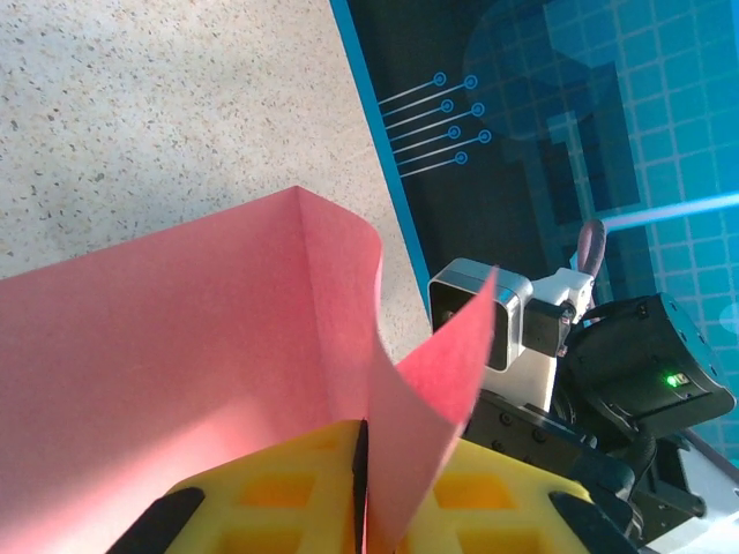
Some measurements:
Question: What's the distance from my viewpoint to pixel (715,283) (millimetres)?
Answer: I'd estimate 561 mm.

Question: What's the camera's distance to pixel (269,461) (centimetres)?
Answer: Approximately 7.0 cm.

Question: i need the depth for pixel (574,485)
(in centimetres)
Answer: 6.3 cm or so.

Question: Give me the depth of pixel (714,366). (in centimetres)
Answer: Pixel (714,366) sits about 23.0 cm away.

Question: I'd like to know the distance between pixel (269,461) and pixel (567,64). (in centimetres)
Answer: It's about 61.9 cm.

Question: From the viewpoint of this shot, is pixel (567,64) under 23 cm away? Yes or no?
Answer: No

